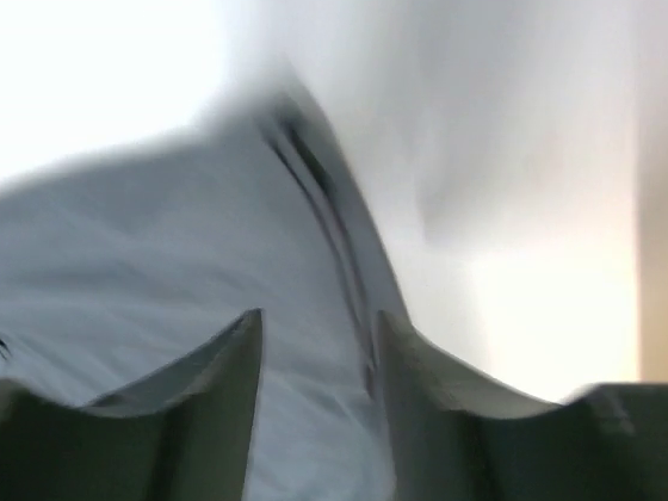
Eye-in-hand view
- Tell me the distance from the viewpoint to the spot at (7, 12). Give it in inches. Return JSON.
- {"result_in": 8.7}
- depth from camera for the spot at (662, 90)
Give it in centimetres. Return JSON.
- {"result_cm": 13.3}
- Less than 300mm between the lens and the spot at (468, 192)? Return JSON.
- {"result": true}
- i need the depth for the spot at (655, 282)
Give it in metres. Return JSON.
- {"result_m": 0.160}
